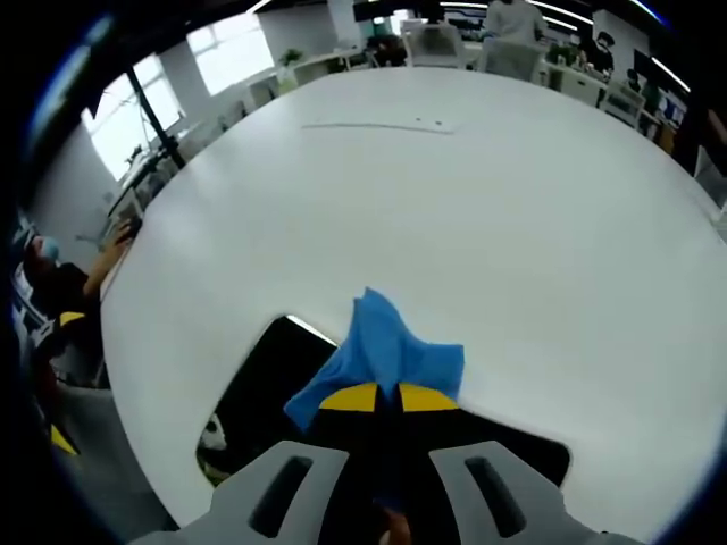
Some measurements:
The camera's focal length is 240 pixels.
Between the cleaning cloth seen at (381, 352) and the bench seen at (454, 204), the greater distance from the camera belongs to the bench.
The camera is separated from pixel (290, 273) by 19 cm.
The difference in camera distance, pixel (208, 353) minus pixel (441, 375), is 6 cm.
Pixel (336, 145) is farther from the camera than pixel (386, 162) by 5 cm.
The z-distance from the camera to pixel (190, 301) is 20 cm.
Measured from the camera, pixel (261, 132) is 44 cm away.
